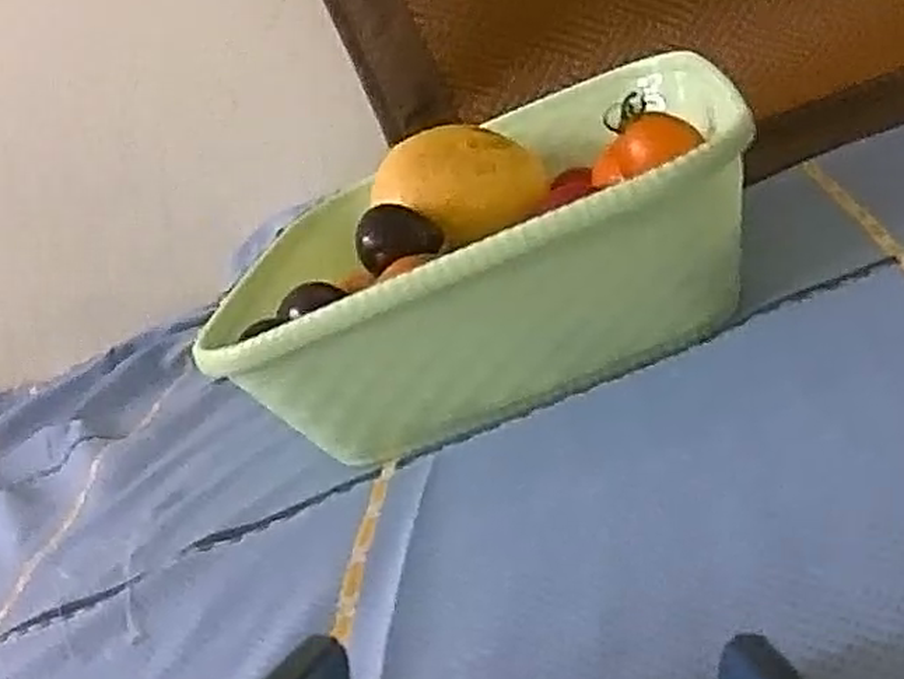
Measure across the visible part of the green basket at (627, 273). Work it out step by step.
Actual size ≈ 14.6 cm
Edge pixels: (238, 385), (740, 165)
Size in the image = √((740 − 238)² + (385 − 165)²) = 548 px
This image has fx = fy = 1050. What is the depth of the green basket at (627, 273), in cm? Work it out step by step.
Distance = focal length × actual size / size in the image = 1050 × 14.6 / 548 = 28.0 cm
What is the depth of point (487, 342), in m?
0.272
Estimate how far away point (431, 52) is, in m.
0.485
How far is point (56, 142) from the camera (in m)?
0.509
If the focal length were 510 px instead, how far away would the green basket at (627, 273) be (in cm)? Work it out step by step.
Distance = focal length × actual size / size in the image = 510 × 14.6 / 548 = 13.6 cm
